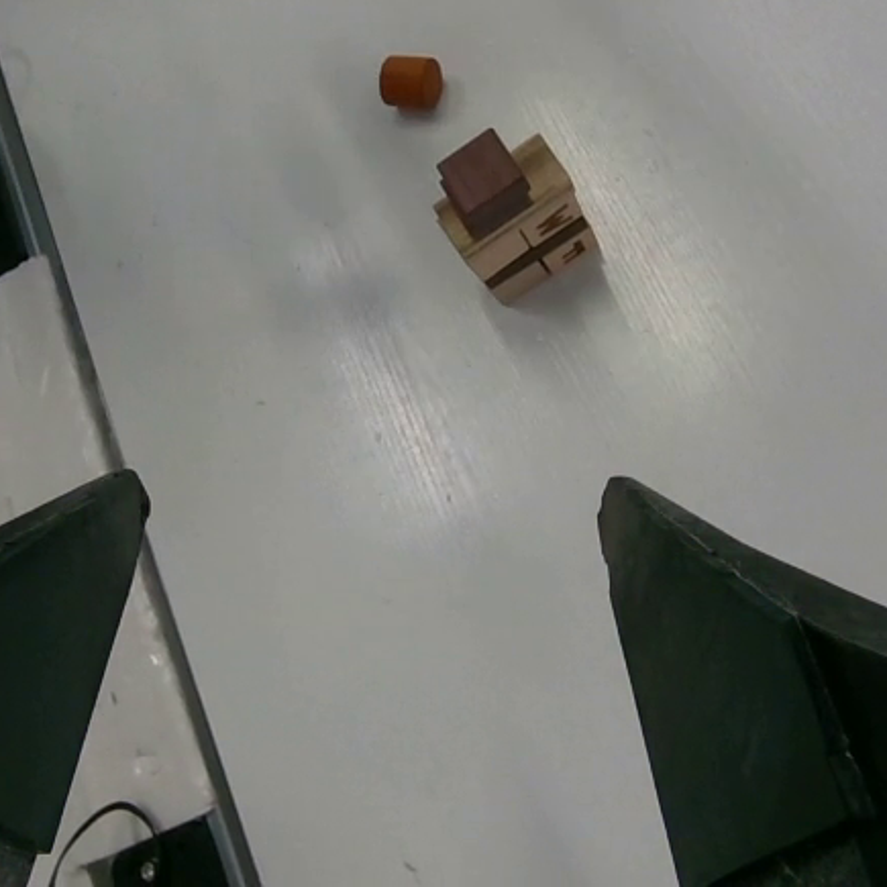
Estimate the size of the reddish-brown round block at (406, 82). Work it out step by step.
True size: about 3.7 cm
Opposite edges: (380, 82), (441, 82)
Size in the image = 441 - 380 = 61 px
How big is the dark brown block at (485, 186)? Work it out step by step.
True size: about 3.7 cm
Opposite edges: (461, 150), (507, 219)
Size in the image = sqrt((507 - 461)^2 + (219 - 150)^2) = 83 px
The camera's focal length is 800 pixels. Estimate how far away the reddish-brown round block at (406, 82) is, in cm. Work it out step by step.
Depth = focal length * true size / size in the image = 800 * 3.7 / 61 = 48.5 cm
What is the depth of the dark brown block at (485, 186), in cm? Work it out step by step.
Depth = focal length * true size / size in the image = 800 * 3.7 / 83 = 35.7 cm
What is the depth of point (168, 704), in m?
0.49
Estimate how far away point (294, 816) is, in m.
0.45
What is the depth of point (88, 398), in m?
0.55
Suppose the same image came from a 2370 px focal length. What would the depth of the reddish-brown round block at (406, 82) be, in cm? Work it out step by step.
Depth = focal length * true size / size in the image = 2370 * 3.7 / 61 = 143.8 cm
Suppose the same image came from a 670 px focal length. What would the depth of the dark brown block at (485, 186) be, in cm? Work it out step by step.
Depth = focal length * true size / size in the image = 670 * 3.7 / 83 = 29.9 cm
